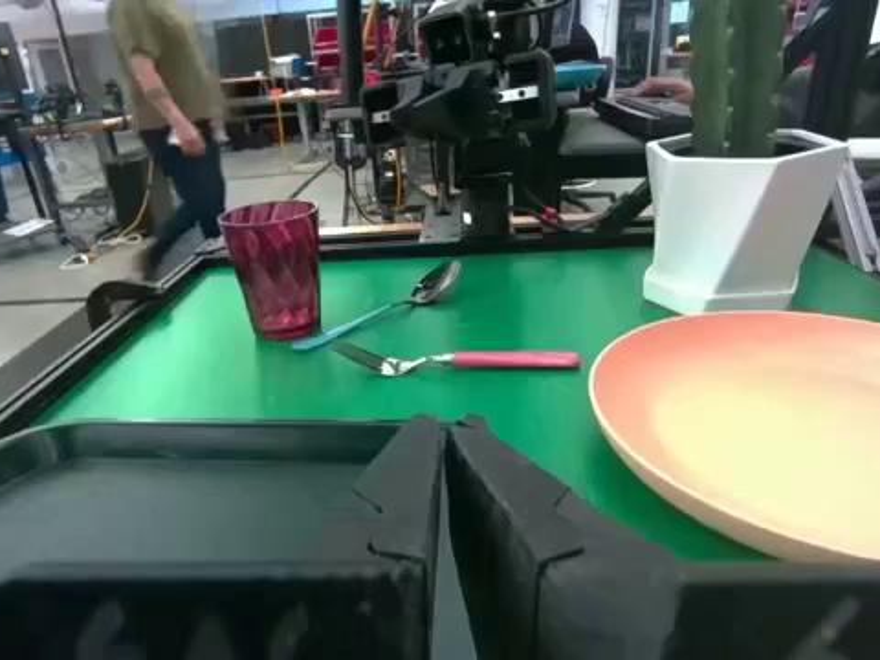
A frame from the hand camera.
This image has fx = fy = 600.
| forward gap from the gripper tips along the gripper's pointing direction to the fork (inches) | 12.5 |
| fingertip-to-cup lateral offset (inches; count right as positive) | -4.0 |
| lateral move to align with the fork (inches; positive means right) | +2.6 |
| the cup z-depth (inches) | 18.0 |
